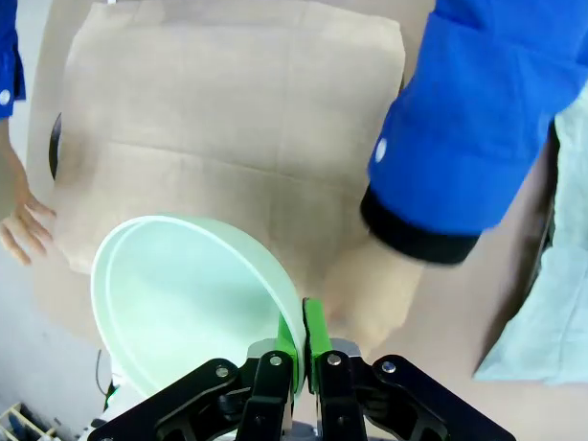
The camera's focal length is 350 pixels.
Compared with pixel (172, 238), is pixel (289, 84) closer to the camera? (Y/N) N
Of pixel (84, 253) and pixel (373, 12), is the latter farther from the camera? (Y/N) N
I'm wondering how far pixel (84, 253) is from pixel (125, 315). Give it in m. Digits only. 0.318
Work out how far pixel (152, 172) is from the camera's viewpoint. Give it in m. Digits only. 0.373
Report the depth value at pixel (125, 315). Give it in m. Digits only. 0.155
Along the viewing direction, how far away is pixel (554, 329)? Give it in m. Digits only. 0.305
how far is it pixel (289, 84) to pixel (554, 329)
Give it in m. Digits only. 0.395
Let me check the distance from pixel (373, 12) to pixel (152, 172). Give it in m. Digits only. 0.294
